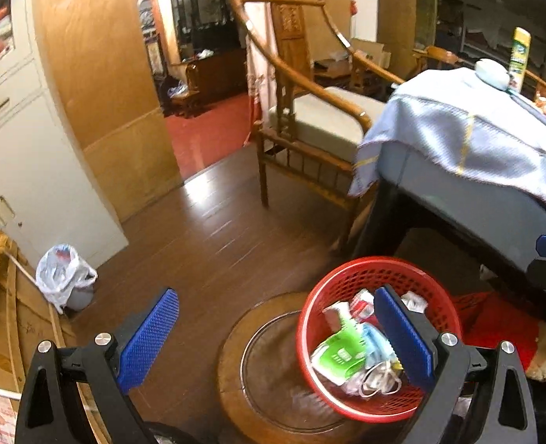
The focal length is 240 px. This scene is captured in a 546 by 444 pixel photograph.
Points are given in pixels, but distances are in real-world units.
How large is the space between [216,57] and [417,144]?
11.029ft

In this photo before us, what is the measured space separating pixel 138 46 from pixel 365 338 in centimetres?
146.7

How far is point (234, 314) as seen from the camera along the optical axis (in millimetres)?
822

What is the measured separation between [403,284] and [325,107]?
741mm

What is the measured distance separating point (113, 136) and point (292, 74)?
40.50 inches

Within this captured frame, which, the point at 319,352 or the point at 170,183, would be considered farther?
the point at 170,183

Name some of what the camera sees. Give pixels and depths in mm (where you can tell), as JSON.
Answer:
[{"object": "red mesh basket", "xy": [307, 314]}, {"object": "blue cloth", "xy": [468, 134], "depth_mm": 164}, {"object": "round wooden stool", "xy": [237, 365], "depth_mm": 360}, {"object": "wooden armchair", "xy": [315, 122], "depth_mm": 725}, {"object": "plastic bag", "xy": [63, 277]}]

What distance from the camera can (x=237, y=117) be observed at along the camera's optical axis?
2.36m

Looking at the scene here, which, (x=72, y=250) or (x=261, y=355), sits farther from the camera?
(x=72, y=250)

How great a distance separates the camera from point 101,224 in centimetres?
90.0

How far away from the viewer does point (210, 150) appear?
6.180 feet

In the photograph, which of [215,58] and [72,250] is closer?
[72,250]

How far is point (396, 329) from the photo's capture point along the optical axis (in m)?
0.08

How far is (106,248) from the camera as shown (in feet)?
3.17

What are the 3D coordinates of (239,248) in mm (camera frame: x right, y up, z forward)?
(-145, -115, 1041)

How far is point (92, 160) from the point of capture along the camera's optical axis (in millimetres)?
1012

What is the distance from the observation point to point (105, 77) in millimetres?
831

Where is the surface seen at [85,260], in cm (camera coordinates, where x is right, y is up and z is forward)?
(-90.1, -18.8, 88.8)
